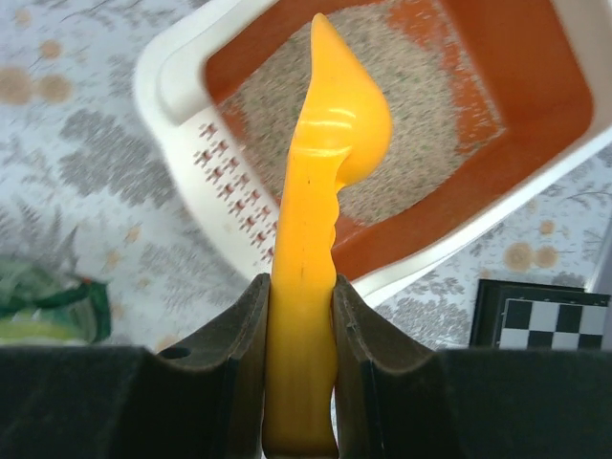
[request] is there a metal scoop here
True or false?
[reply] False.
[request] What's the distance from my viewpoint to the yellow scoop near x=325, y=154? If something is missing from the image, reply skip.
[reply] Around 15.8cm.
